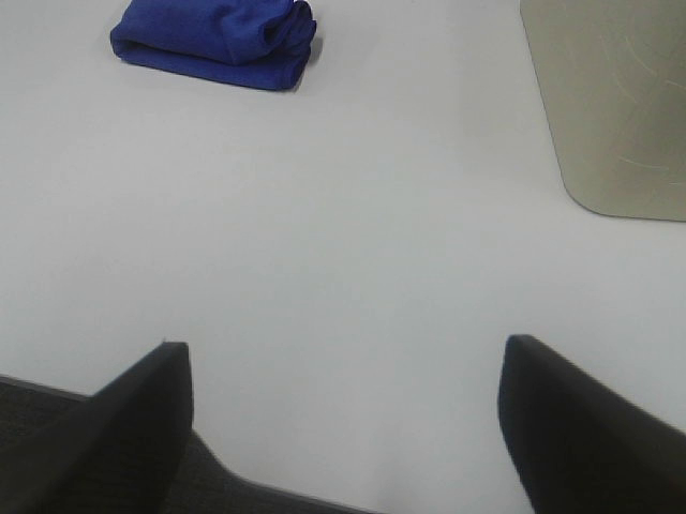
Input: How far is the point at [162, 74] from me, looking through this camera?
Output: I'd estimate 514 millimeters.
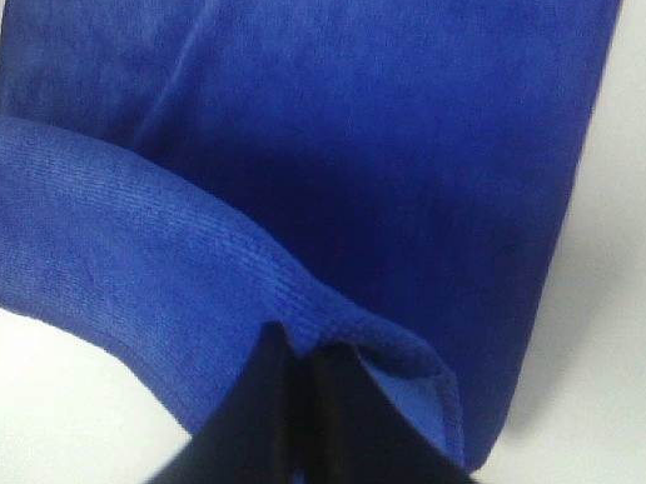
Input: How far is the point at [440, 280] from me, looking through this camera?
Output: I'd estimate 217 millimeters.
